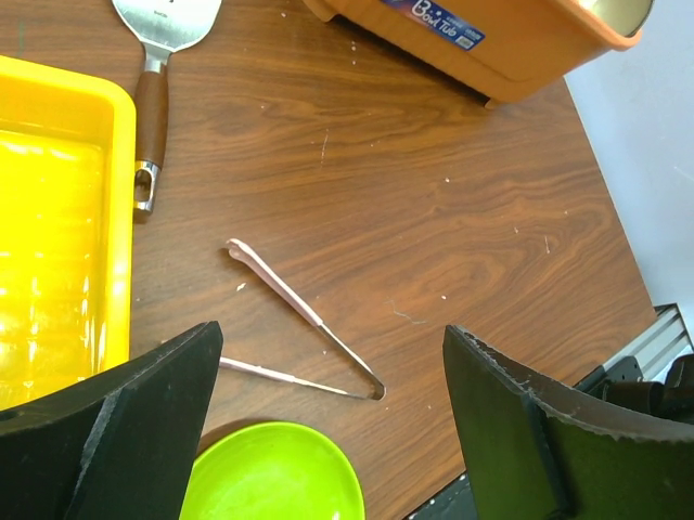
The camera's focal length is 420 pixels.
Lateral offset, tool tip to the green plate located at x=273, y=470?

0.050 meters left

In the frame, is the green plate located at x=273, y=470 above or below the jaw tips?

below

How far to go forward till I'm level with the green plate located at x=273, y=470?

0.011 meters

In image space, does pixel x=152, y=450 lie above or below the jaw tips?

below

